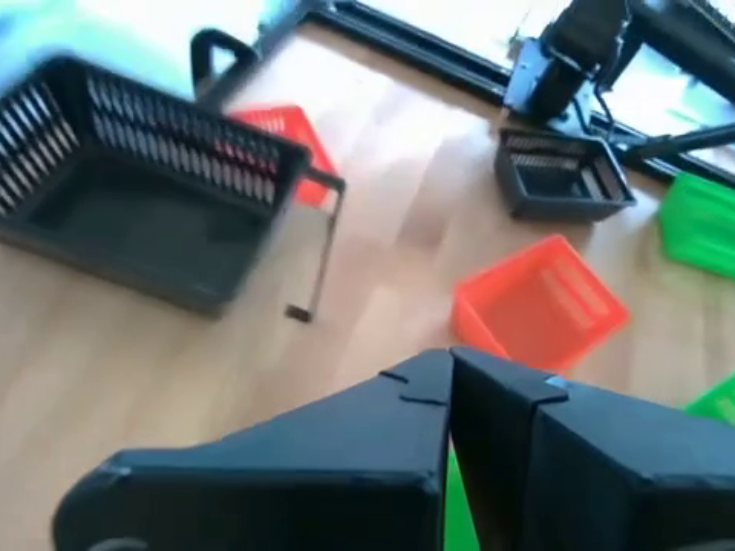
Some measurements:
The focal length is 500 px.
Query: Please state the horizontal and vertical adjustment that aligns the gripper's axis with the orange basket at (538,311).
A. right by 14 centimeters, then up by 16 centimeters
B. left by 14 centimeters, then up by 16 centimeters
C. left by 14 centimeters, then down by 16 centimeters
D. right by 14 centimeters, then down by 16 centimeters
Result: D.
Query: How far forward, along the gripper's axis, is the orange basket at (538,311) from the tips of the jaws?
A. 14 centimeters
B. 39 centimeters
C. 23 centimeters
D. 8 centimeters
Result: B.
